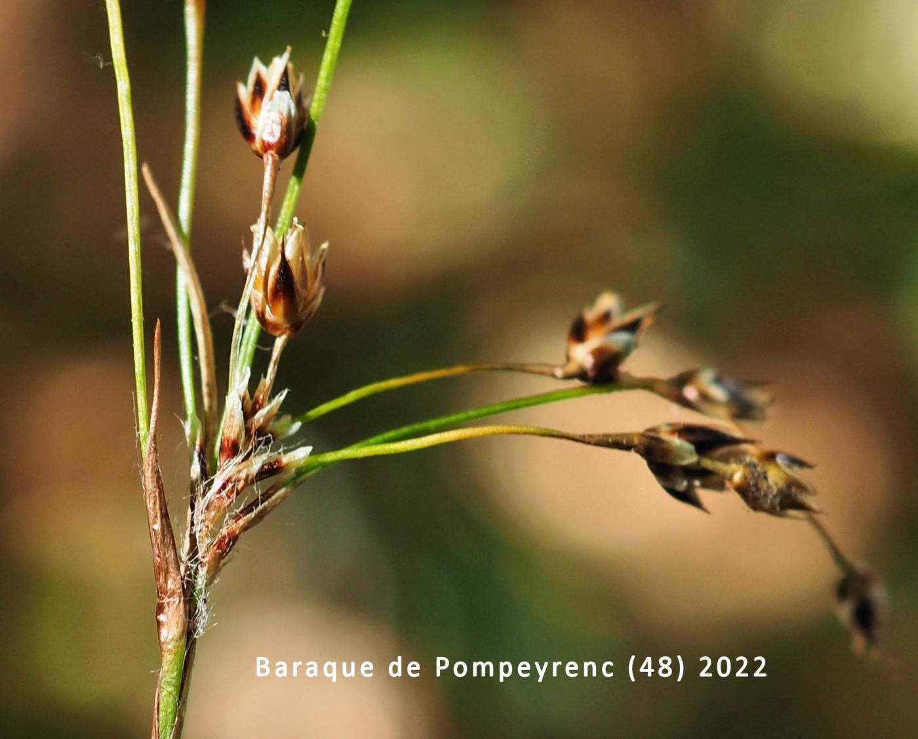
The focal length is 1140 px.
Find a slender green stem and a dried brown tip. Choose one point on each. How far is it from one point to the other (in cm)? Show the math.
Slender green stem: at (463, 435), depth ≈ 3.6 cm
Dried brown tip: at (162, 528), depth ≈ 3.4 cm
Difference across the image ≈ 0.9 cm
Depth difference = 3.6 − 3.4 = 0.2 cm
Total distance = √(difference across the image² + depth difference²) = √(0.9² + 0.2²) = 0.9 cm
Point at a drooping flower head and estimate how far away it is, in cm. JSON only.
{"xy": [725, 467], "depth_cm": 3.7}
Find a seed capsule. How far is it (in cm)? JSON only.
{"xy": [288, 281], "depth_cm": 3.5}
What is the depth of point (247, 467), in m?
0.035
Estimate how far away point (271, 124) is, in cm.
3.6
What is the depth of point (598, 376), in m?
0.039
